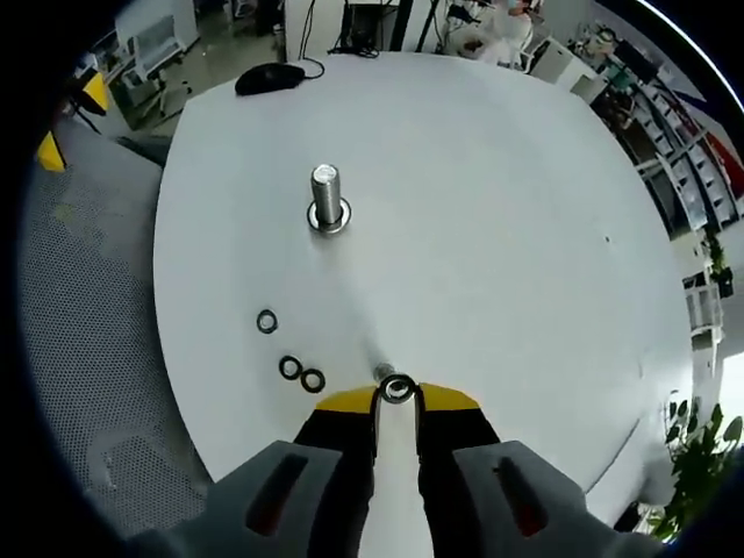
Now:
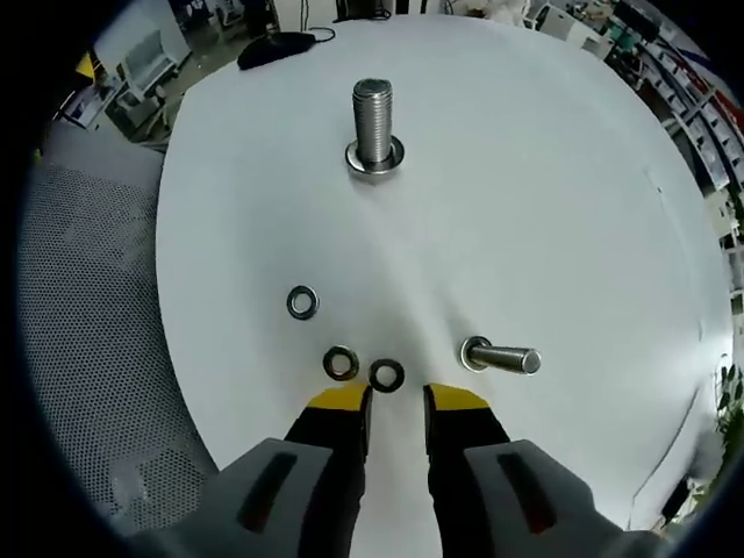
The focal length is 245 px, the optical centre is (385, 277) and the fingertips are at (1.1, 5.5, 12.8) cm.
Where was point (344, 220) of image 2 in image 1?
[302, 264]
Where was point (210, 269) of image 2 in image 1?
[197, 289]
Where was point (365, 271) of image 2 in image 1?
[314, 303]
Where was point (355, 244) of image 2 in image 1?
[308, 283]
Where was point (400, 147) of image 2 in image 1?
[350, 209]
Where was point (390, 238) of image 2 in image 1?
[334, 281]
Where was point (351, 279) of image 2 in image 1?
[303, 308]
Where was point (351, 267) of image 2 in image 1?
[304, 300]
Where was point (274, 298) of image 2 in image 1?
[246, 317]
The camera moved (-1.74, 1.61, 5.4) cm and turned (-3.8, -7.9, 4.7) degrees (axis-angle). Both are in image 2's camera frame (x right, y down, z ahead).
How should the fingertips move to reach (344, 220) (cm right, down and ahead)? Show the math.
Same point in image 1: (302, 264)
Lens distortion: small
With the camera's turn undone = (302, 264) rotated by (3.8, 7.9, -4.7) degrees = (336, 254)
Shift in y = 254 - 220 = 34 px
Pixels from centre = 254 - 277 = -23 px
Depth = (focal length * move down - pixels from centre * move ahead) / shift = (245 * 1.61 - (-23) * 5.4) / 34 = (394.45 - (-124.2)) / 34 = 518.65 / 34 = 15.3 cm
Right of the camera ≈ -2.6 cm
Down from the camera ≈ -3.7 cm
Offset = (right, down, depth) - fingertips = (-2.6, -3.7, 15.3) - (1.1, 5.5, 12.8) = (-3.7, -9.2, 2.5) cm
If I closed now, would that point be between the fingertips? no
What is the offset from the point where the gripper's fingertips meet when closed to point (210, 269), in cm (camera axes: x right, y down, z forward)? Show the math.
Same point in image 1: (197, 289)
Lens distortion: too large to triangulate
Depth ≈ 14.3 cm
Right of the camera ≈ -12.5 cm
Down from the camera ≈ -0.6 cm
Offset = (right, down, depth) - fingertips = (-12.5, -0.6, 14.3) - (1.1, 5.5, 12.8) = (-13.6, -6.1, 1.5) cm
If I closed now, would that point be between the fingertips? no
